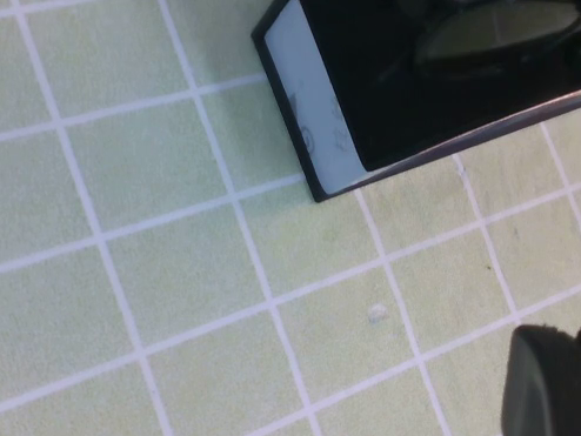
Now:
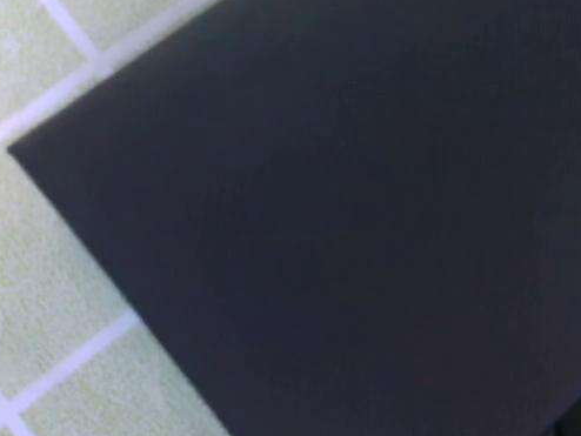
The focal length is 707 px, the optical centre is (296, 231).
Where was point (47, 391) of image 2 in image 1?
[214, 93]
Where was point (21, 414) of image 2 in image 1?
[201, 97]
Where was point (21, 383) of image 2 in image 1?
[204, 84]
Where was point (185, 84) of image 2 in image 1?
out of view
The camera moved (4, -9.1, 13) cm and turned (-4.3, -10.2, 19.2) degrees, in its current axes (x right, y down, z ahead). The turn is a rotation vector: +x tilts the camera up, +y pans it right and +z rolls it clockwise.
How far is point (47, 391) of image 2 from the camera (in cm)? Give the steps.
Match in image 1: (214, 93)
Lens distortion: small
Corrected for the turn = (214, 93) rotated by (4.3, 10.2, -19.2) degrees = (288, 54)
Parallax in y = 54 - 391 = -337 px
Pixels from centre = 54 - 231 = -177 px
Depth = (focal length * move down - pixels from centre * move ahead) / parallax = (707 * (-9.1) - (-177) * 13) / (-337) = (-6433.7 - (-2301)) / (-337) = -4132.7 / (-337) = 12.3 cm
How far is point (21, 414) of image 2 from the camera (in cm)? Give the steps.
Match in image 1: (201, 97)
Lens distortion: small
Corrected for the turn = (201, 97) rotated by (4.3, 10.2, -19.2) degrees = (277, 62)
Parallax in y = 62 - 414 = -352 px
Pixels from centre = 62 - 231 = -169 px
Depth = (focal length * move down - pixels from centre * move ahead) / parallax = (707 * (-9.1) - (-169) * 13) / (-352) = (-6433.7 - (-2197)) / (-352) = -4236.7 / (-352) = 12.0 cm
